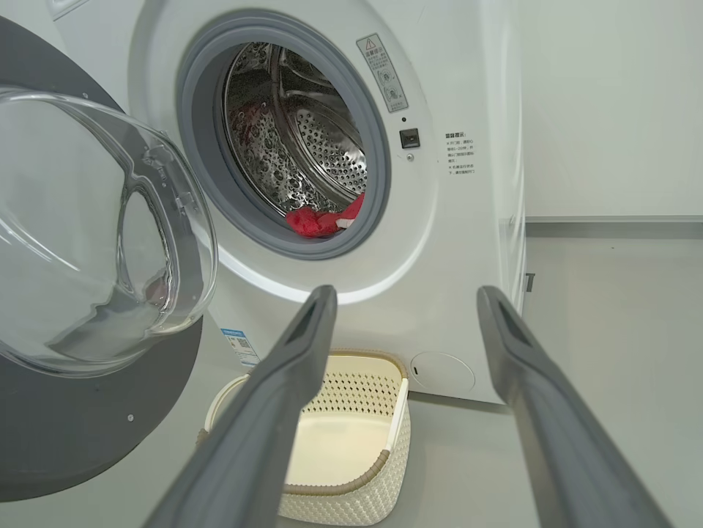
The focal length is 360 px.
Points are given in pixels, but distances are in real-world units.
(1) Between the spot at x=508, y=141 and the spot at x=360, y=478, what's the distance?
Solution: Approximately 46.8cm
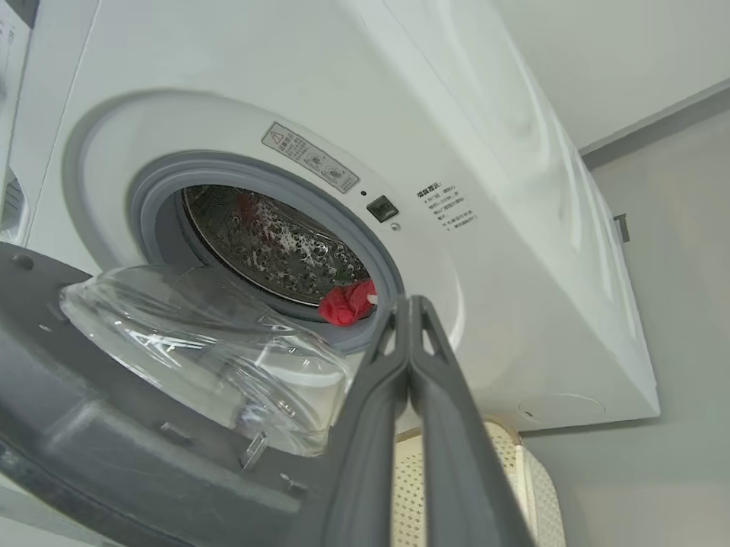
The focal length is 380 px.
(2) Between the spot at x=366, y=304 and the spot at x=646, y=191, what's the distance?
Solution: Approximately 62.9cm
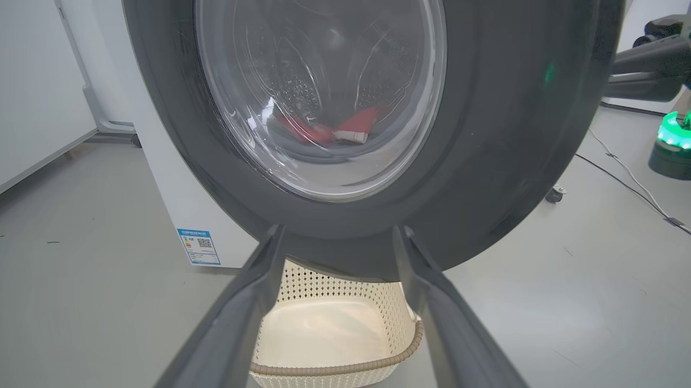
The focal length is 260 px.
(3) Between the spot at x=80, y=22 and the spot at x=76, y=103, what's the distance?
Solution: Approximately 27.2cm
